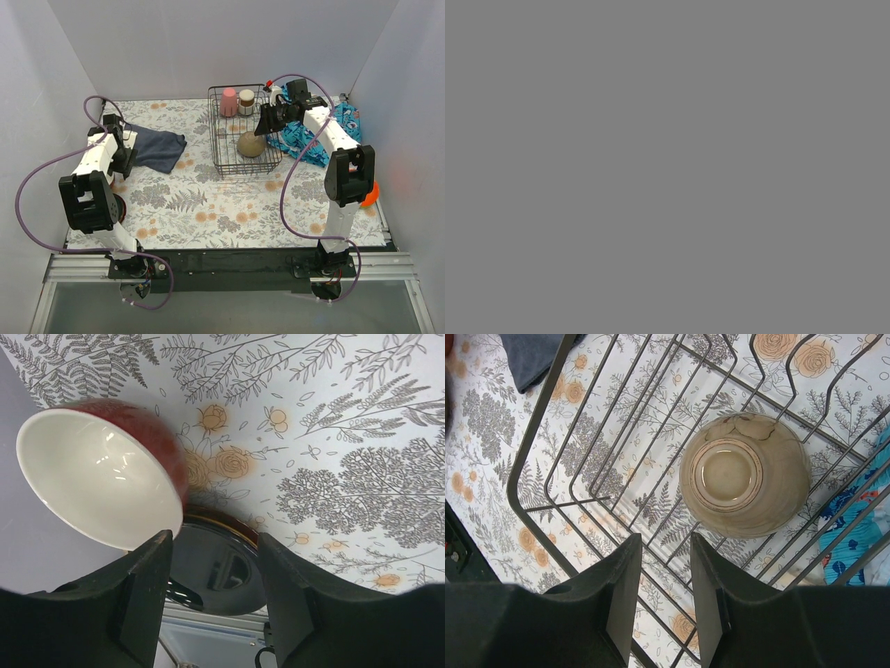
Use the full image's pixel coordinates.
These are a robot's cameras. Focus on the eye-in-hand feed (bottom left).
Which is farther away in this picture, the dark plate located at x=216, y=570 or the dark red bowl located at x=104, y=484?
dark plate

Identify whichever of pixel x=11, y=461 and pixel x=85, y=370 lies farther from the camera.
pixel x=11, y=461

If I'm looking through this camera, how far away is pixel x=309, y=514, in metres?
0.229

I'd like the distance from the camera to pixel x=335, y=444. Measure in metres.
0.183

Find the distance between the dark red bowl located at x=104, y=484 and the dark plate located at x=216, y=570. Measure in metres.
0.134

I'd like to know the distance between pixel x=85, y=370 and pixel x=309, y=514. Measure in metres.
0.205

